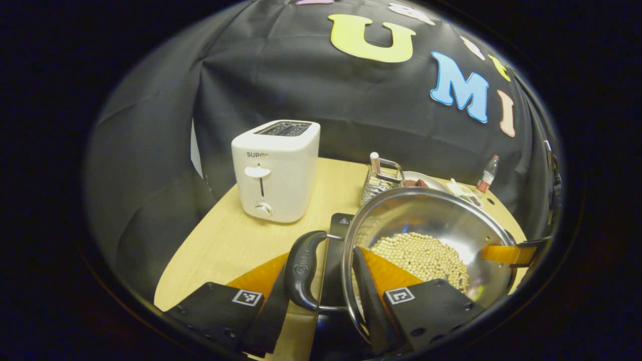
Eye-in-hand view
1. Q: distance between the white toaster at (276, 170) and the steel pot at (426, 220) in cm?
26.4 centimeters
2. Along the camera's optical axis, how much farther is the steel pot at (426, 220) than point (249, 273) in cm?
12.7 centimeters
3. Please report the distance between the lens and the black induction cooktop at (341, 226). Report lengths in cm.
26.9 centimeters
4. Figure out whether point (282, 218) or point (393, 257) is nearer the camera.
point (393, 257)
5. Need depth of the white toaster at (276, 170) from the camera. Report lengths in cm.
24.1 centimeters
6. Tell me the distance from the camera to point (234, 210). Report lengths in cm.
32.5 centimeters
